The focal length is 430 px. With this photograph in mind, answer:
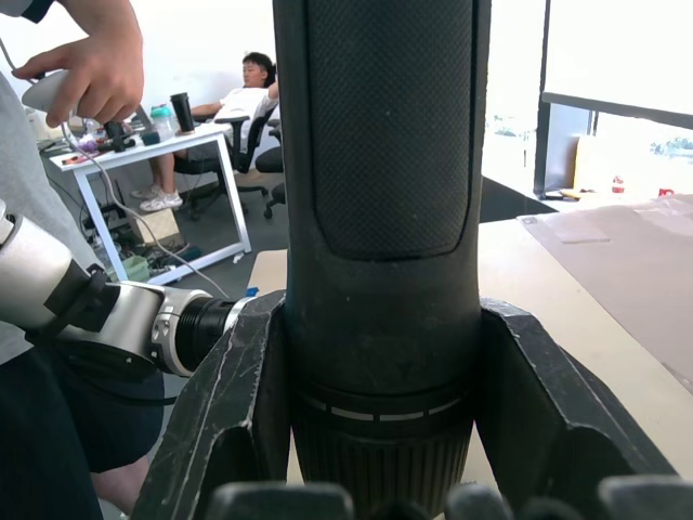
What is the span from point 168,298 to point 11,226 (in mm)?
109

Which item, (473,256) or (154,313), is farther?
(154,313)

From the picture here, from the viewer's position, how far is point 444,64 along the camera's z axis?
0.059 m

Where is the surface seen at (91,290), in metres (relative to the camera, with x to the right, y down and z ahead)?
(-0.184, 0.025, 0.301)

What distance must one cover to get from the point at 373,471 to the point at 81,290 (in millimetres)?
294

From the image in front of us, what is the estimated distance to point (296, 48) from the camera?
0.199 ft

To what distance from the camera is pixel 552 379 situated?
0.061m

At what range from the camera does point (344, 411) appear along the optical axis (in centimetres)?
7.4

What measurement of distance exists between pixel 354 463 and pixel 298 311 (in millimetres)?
31

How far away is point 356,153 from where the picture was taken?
2.42 inches

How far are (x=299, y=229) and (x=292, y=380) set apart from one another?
0.031 m

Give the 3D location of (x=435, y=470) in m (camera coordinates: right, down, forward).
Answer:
(0.017, 0.041, 0.080)

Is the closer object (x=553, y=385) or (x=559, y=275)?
(x=553, y=385)

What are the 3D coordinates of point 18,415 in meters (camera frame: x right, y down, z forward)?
(-0.410, 0.199, 0.521)

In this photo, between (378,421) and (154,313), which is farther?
(154,313)

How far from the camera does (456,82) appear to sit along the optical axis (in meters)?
0.061

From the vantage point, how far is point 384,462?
76mm

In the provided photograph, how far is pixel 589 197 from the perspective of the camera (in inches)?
55.32

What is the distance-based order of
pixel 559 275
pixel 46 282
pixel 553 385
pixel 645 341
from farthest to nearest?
1. pixel 559 275
2. pixel 645 341
3. pixel 46 282
4. pixel 553 385

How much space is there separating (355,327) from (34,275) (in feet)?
0.932

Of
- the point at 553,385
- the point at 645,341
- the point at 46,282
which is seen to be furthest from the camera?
the point at 645,341

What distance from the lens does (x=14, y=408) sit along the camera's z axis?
0.517 metres

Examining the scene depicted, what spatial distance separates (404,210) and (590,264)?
1.725ft
